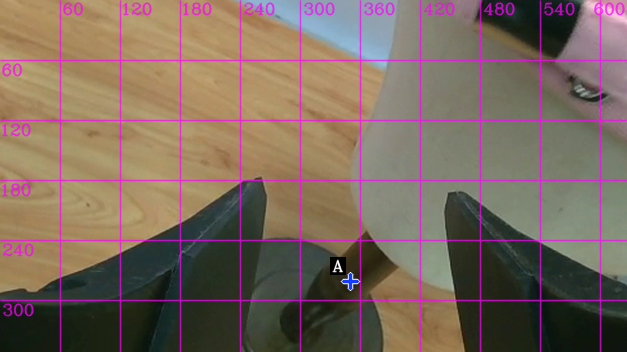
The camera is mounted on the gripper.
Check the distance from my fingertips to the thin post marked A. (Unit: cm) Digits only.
17.6

